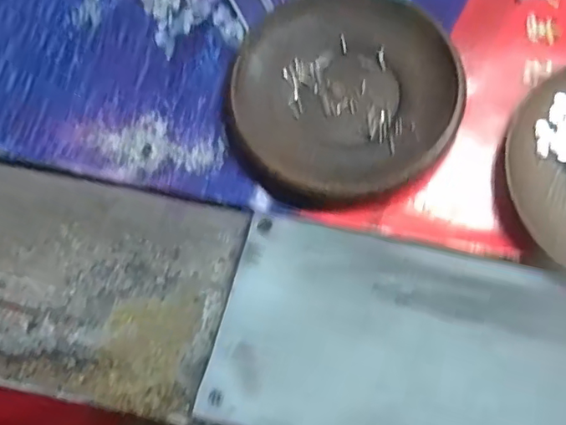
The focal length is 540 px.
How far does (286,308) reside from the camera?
0.799ft

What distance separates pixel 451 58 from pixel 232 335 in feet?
0.552

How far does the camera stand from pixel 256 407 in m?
0.234

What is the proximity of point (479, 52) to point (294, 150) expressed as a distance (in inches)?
4.37

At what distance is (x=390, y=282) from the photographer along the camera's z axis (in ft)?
0.776

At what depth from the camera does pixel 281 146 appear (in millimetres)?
268

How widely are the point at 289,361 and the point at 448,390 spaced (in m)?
0.069

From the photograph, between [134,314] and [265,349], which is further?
[134,314]

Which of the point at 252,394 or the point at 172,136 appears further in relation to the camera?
the point at 172,136

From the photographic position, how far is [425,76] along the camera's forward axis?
0.266 m

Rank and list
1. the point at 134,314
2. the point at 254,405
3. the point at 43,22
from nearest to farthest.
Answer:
1. the point at 254,405
2. the point at 134,314
3. the point at 43,22

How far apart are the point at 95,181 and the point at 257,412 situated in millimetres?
139

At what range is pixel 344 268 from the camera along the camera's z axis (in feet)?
0.800

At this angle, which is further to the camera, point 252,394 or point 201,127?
point 201,127

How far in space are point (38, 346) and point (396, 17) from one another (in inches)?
9.35

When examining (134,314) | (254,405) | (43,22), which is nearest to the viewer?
(254,405)

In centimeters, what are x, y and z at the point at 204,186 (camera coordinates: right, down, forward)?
(-3.8, -1.3, 27.2)

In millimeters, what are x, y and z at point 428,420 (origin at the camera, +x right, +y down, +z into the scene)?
(61, 87, 224)

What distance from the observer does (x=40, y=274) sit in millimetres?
278

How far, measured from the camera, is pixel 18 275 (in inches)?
11.02

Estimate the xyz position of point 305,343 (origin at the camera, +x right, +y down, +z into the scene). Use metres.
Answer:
(0.010, 0.057, 0.237)

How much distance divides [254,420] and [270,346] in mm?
31

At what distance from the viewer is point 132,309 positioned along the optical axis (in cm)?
26.5
